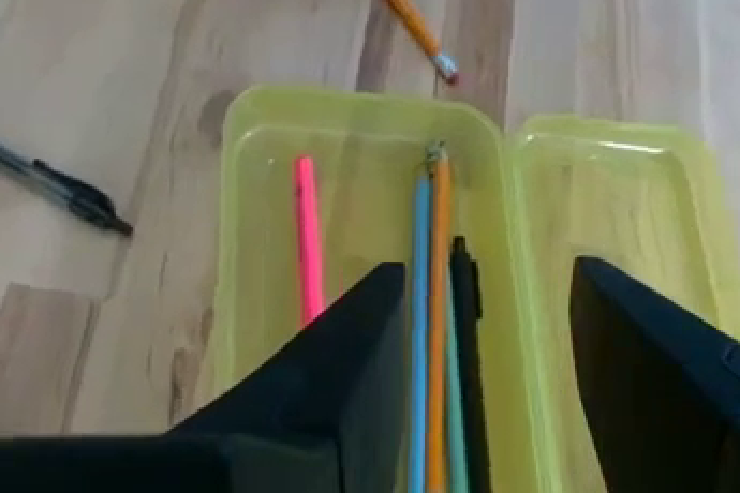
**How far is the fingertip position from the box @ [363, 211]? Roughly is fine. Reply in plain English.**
247 millimetres away.

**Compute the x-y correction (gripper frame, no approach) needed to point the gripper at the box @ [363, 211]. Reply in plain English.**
The in-plane displacement from the gripper axis to the box @ [363, 211] amounts to 40 millimetres left and 89 millimetres down.

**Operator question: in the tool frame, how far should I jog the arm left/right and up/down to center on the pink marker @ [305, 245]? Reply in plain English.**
Move the gripper 65 millimetres left and 94 millimetres down.

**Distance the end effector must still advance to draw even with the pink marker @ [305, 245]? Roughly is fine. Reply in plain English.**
Roughly 197 millimetres.

